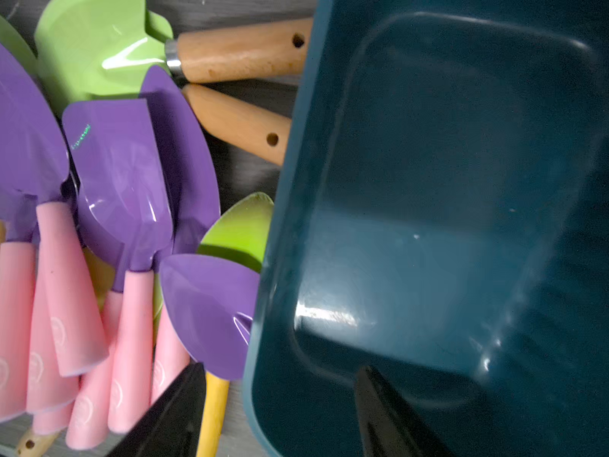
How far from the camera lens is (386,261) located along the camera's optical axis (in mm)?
169

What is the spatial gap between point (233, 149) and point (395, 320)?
0.152 m

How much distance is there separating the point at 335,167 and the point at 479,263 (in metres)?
0.104

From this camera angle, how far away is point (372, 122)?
0.503ft

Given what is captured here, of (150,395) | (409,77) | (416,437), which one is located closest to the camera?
(416,437)

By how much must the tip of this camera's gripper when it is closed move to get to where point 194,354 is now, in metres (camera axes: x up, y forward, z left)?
(-0.026, 0.069, 0.067)

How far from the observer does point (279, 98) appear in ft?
0.513

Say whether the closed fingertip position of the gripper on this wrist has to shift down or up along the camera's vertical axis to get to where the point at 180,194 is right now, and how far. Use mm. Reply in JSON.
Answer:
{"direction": "up", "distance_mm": 71}

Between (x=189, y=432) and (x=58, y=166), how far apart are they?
17.6 cm

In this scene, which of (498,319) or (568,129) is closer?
(568,129)

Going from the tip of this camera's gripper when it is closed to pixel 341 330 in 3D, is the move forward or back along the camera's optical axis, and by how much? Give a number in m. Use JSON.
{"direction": "forward", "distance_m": 0.087}

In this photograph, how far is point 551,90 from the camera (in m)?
0.145

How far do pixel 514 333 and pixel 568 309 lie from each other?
0.031 m

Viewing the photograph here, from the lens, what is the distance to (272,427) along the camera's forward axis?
0.446 ft

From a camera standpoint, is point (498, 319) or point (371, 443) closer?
point (371, 443)

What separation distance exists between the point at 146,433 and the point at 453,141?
0.589 feet

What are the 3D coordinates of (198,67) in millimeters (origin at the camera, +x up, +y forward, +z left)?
(81, 135, 58)

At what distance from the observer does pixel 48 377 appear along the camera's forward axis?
0.147 metres

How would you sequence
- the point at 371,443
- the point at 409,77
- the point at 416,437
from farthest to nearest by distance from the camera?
1. the point at 409,77
2. the point at 371,443
3. the point at 416,437

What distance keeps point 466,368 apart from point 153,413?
0.193 m

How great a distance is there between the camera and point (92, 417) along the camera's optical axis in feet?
0.529

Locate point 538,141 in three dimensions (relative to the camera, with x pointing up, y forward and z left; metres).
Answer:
(0.044, 0.150, -0.126)

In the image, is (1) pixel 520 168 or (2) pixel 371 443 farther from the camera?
(1) pixel 520 168

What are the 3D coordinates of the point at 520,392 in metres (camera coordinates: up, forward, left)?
(-0.092, 0.164, -0.129)

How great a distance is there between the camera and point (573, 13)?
5.24 inches

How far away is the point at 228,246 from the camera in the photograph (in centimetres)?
16.0

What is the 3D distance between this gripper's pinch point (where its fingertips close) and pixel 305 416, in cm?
8.1
